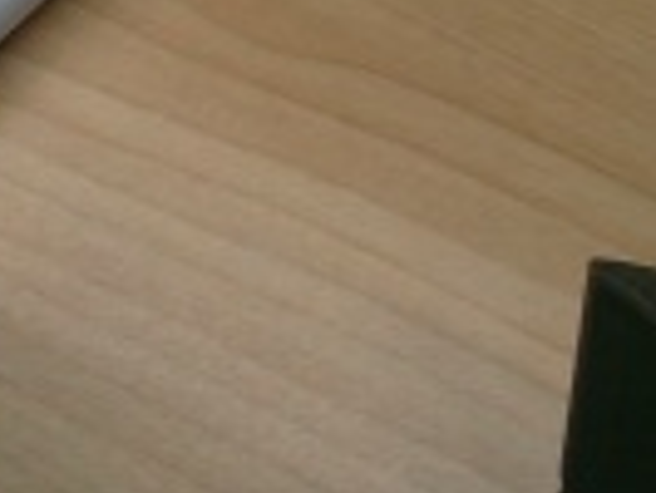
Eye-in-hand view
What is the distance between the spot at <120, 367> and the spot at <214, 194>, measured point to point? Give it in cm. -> Somewhere around 2.9 cm.
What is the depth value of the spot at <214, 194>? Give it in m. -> Maybe 0.147 m.
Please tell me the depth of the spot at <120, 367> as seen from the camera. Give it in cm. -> 13.0 cm.
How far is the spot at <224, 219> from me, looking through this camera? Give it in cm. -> The spot at <224, 219> sits about 14.5 cm away.
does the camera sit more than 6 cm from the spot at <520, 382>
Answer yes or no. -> yes
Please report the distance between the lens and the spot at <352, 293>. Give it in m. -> It's about 0.144 m away.
